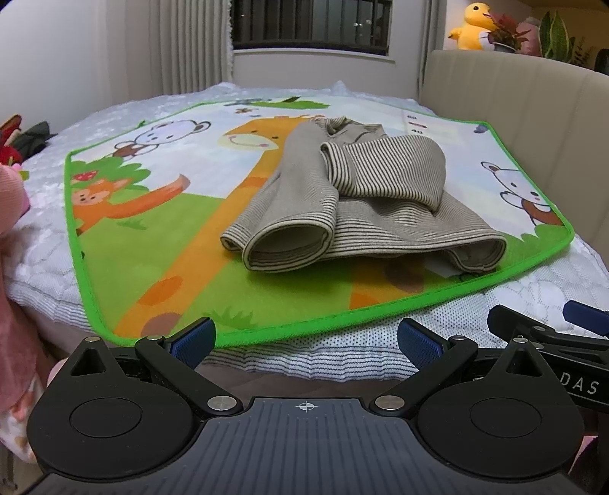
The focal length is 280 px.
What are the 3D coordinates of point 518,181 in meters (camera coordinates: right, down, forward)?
(0.449, -0.149, 0.467)

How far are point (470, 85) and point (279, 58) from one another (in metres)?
1.695

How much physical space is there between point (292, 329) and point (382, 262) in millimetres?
112

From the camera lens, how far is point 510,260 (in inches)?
10.65

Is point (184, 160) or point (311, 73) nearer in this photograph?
point (184, 160)

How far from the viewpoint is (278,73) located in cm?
199.5

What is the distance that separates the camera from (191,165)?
0.436 meters

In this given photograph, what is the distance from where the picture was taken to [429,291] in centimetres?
23.4

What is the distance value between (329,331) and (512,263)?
0.236m

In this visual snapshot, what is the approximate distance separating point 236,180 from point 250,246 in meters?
0.205

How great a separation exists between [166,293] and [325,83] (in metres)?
2.303

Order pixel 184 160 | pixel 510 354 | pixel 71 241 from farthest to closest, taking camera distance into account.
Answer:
1. pixel 184 160
2. pixel 71 241
3. pixel 510 354

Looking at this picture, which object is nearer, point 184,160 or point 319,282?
point 319,282

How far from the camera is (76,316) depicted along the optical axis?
0.198m

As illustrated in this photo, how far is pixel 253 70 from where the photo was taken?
1983mm

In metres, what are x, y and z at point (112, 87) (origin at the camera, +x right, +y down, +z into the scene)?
(-1.347, -1.142, 1.380)

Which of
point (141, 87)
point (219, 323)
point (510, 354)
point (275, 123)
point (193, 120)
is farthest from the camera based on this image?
point (141, 87)

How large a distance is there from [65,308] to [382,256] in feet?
1.055

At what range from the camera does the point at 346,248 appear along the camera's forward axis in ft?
0.747

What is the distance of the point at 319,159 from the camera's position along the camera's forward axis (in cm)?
29.8

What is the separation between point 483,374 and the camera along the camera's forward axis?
0.259 ft

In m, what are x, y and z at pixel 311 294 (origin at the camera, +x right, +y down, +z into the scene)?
(0.004, 0.034, 0.229)

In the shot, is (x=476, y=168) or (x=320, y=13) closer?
(x=476, y=168)
